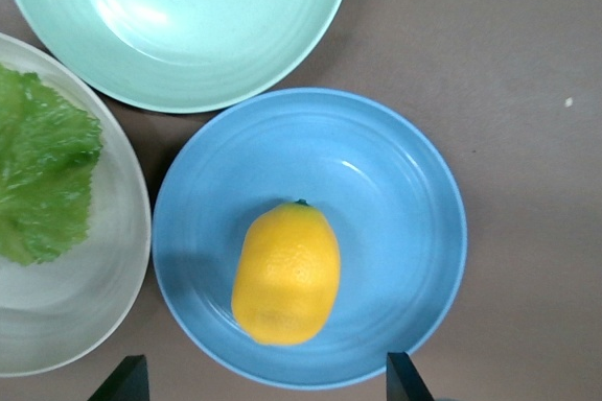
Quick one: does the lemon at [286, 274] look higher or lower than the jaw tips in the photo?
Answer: higher
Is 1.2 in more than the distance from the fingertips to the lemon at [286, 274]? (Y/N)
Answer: N
